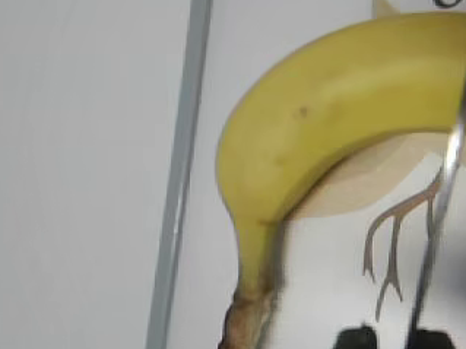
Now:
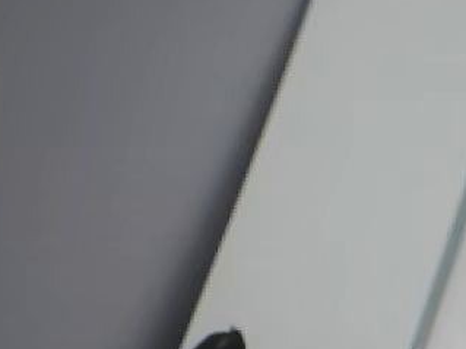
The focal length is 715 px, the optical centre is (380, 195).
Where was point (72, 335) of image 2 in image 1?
out of view
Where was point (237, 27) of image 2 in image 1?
out of view
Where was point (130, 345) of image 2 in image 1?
out of view
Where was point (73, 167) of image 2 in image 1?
out of view
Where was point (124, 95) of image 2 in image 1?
out of view
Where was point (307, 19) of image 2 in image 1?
out of view
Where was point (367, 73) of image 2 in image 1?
out of view
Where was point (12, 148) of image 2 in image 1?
out of view
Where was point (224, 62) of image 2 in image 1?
out of view
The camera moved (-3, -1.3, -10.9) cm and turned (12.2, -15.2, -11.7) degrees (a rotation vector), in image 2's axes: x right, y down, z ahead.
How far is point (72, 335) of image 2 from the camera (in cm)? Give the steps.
In image 1: out of view, so can't triangulate
Estimated depth ≈ 42.4 cm
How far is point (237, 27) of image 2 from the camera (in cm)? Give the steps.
In image 1: out of view, so can't triangulate
Estimated depth ≈ 45.4 cm
